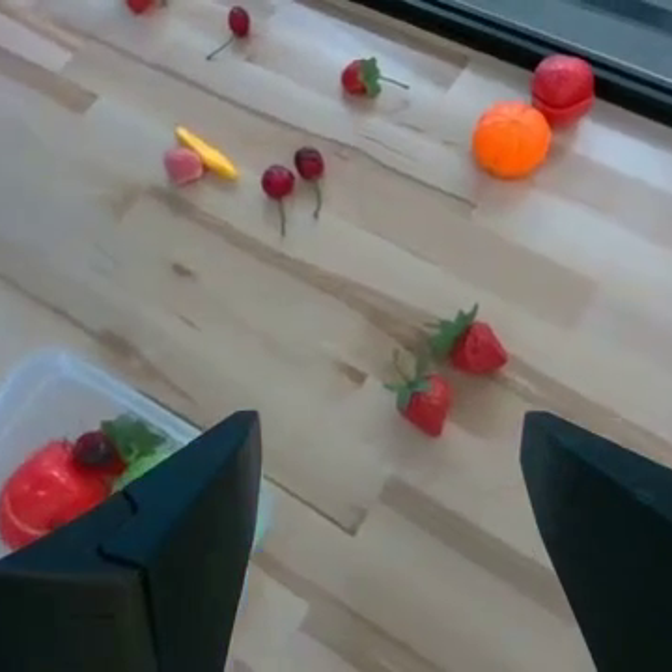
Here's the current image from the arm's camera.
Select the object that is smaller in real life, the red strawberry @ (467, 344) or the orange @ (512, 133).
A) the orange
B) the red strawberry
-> B) the red strawberry
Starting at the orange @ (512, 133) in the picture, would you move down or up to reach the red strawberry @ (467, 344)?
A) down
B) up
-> A) down
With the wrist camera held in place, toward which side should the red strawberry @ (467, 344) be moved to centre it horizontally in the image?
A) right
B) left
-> B) left
